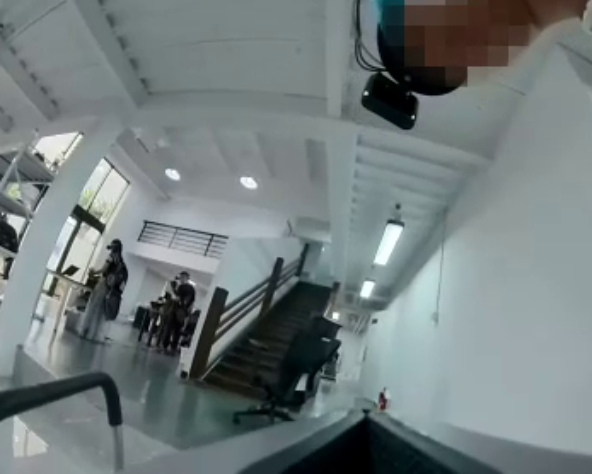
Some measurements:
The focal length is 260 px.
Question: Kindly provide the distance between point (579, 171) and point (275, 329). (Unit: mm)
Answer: 4177

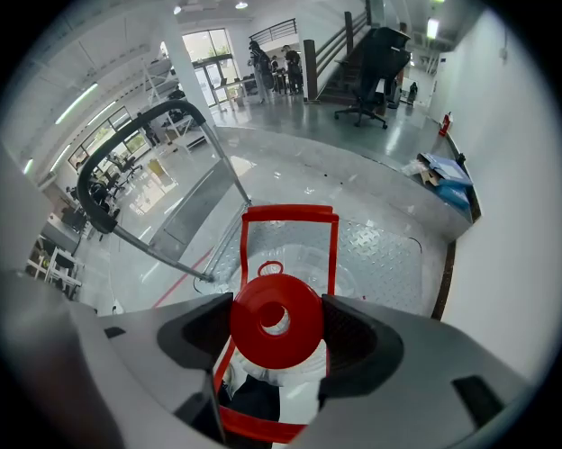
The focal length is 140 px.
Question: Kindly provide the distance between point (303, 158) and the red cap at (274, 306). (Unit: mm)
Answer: 1414

